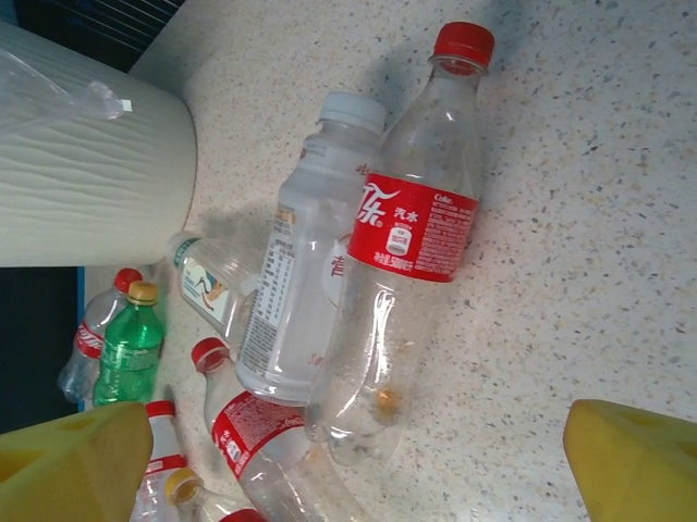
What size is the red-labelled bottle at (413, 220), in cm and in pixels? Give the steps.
Physical span: about 24.5 cm
Opposite edges: (350, 465), (465, 22)
Span in pixels = sqrt((465 - 350)^2 + (465 - 22)^2) = 458 px
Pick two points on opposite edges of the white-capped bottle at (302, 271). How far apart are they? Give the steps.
Physical span: about 19.5 cm
Opposite edges: (269, 400), (348, 93)
Span in pixels = sqrt((348 - 269)^2 + (400 - 93)^2) = 317 px
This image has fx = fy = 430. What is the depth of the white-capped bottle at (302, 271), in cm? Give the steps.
Depth = focal length * physical span / span in pixels = 430 * 19.5 / 317 = 26.5 cm
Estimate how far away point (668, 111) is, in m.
0.186
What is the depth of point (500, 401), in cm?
23.1
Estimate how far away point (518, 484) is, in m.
0.221
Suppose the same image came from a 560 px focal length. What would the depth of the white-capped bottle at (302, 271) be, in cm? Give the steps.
Depth = focal length * physical span / span in pixels = 560 * 19.5 / 317 = 34.4 cm
